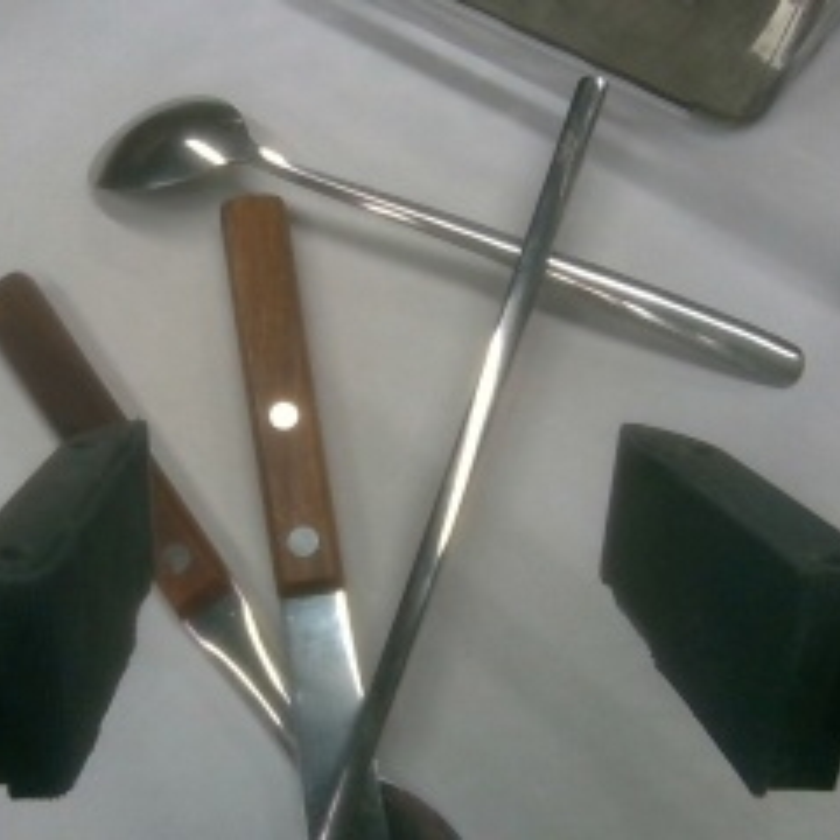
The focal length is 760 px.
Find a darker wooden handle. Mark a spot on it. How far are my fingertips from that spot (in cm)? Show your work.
Where the fingertips would meet: at (370, 465), depth ≈ 11.2 cm
Darker wooden handle: at (257, 232), depth ≈ 18.0 cm
Ahead = object depth − fingertip depth = 18.0 − 11.2 = 6.8 cm
Right of the fingertips ≈ -2.1 cm
Down from the fingertips ≈ -5.1 cm
Total distance = √(ahead² + right² + down²) = √(6.8² + (-2.1)² + (-5.1)²) = 8.8 cm
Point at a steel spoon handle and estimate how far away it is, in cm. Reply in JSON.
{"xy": [747, 348], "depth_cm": 16.1}
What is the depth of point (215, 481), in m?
0.169
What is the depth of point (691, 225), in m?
0.176
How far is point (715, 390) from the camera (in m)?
0.160
